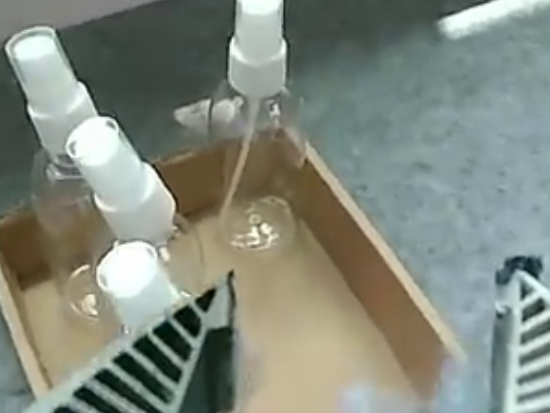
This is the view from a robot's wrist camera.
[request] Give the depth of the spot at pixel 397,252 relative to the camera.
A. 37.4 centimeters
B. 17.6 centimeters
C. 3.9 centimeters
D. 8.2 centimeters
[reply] A
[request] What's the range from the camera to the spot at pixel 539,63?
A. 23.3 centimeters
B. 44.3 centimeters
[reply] B
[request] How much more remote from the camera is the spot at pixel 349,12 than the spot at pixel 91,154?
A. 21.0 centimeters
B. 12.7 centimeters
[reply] A
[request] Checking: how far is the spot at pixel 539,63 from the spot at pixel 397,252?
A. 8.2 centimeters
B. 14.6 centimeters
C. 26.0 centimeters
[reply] B
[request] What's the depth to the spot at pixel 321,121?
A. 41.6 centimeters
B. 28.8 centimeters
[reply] A
